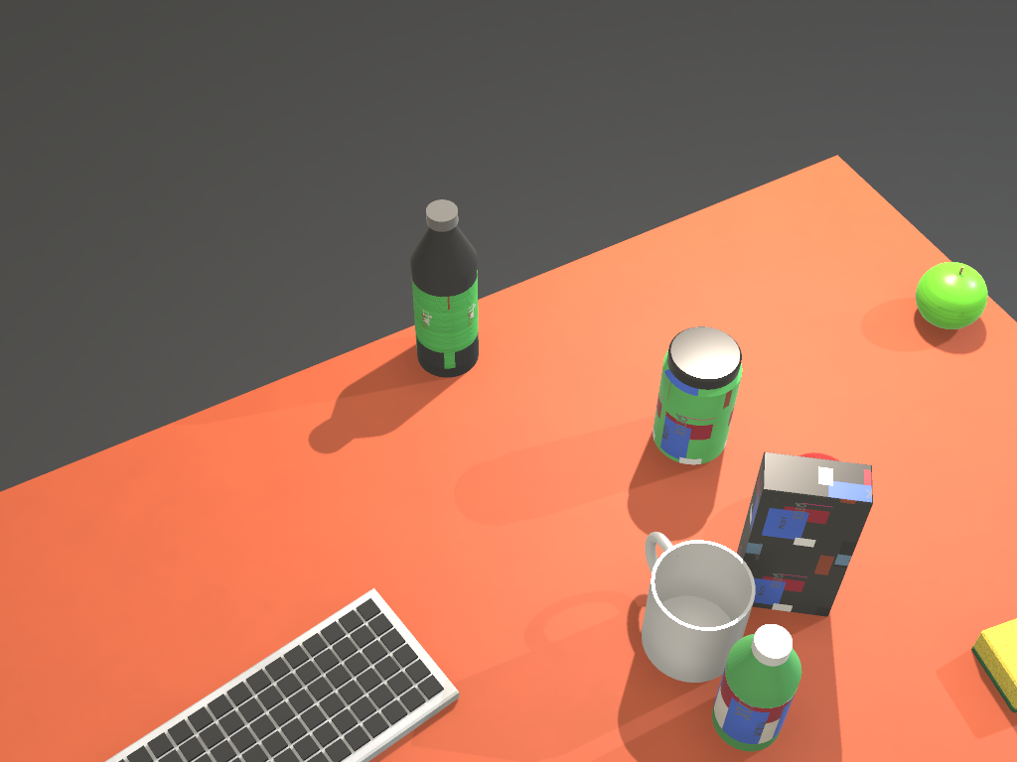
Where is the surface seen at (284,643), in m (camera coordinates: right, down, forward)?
(-0.200, 0.235, 1.172)

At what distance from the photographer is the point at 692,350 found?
1219mm

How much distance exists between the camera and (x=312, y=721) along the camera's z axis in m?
1.107

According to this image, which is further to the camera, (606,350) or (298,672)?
(606,350)

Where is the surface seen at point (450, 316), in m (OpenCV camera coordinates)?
(-0.057, -0.064, 1.294)

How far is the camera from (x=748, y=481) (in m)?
1.288

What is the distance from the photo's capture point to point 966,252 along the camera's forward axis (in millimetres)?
2441

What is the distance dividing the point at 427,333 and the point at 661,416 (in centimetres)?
25.0

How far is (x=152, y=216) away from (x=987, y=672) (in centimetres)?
181.2

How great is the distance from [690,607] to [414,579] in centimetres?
25.4

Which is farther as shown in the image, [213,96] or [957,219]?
[213,96]

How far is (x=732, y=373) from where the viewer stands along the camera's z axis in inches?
47.37

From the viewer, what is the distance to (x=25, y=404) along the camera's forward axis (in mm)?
2197

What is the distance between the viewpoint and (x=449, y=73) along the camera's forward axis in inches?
108.79

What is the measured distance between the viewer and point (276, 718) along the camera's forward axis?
1.109 metres

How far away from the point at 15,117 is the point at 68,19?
334 mm

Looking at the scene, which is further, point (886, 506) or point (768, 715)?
point (886, 506)
